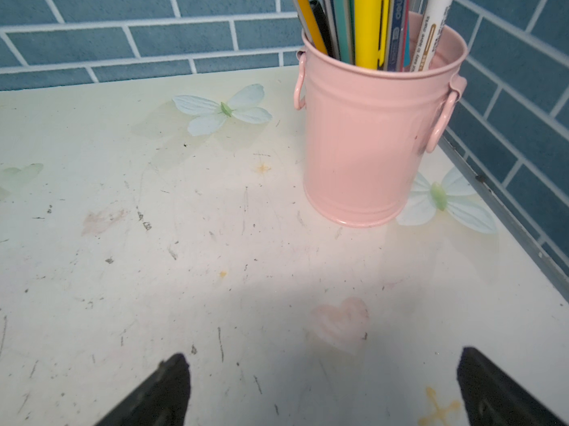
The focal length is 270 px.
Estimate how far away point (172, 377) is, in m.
0.085
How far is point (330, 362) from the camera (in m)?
0.161
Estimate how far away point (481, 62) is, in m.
0.309
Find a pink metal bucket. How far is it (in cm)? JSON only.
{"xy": [379, 115], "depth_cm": 14.9}
